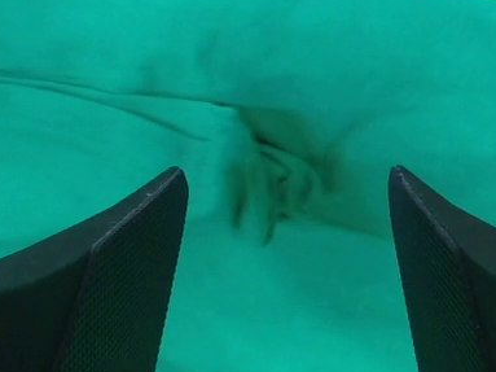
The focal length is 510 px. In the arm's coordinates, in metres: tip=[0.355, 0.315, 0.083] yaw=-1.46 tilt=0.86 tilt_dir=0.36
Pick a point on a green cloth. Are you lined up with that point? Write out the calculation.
Green cloth: at (64, 71)
Where the gripper would land if lowered straight down: (332, 154)
Gap right in the picture ≈ -0.115 m
Gap up in the picture ≈ 0.036 m
Picture right, in the arm's axes = (cos(yaw), sin(yaw)) = (cos(-1.46), sin(-1.46)) = (0.111, -0.994)
Picture up, in the arm's axes = (-sin(yaw), cos(yaw)) = (0.994, 0.111)
Move = gap right × picture right + gap up × picture up = -0.115 × (0.111, -0.994) + 0.036 × (0.994, 0.111) = (0.023, 0.118) m
Target = tip + move = (0.355, 0.315) + (0.023, 0.118) = (0.378, 0.433) m
Distance to move = √(0.023² + 0.118²) = 0.120 m
Lined up (within 0.02 m)? 0.120 ≥ 0.02, so no
